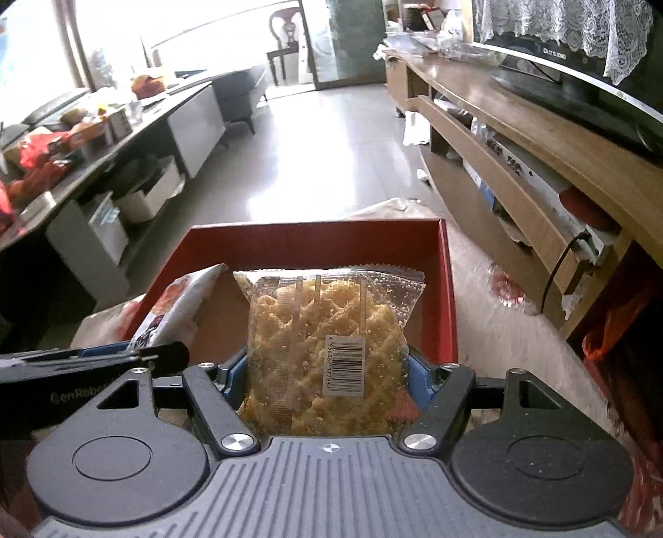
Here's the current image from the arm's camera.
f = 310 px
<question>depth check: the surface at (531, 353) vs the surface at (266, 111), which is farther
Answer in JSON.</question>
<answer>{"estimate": "surface at (266, 111)"}</answer>
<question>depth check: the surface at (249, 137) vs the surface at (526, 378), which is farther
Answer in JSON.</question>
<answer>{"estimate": "surface at (249, 137)"}</answer>
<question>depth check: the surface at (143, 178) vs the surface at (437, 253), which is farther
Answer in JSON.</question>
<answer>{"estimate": "surface at (143, 178)"}</answer>
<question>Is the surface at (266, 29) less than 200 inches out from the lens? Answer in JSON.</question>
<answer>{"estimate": true}</answer>
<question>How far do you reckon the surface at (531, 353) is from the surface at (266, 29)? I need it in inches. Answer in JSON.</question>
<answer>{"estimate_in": 148.3}</answer>
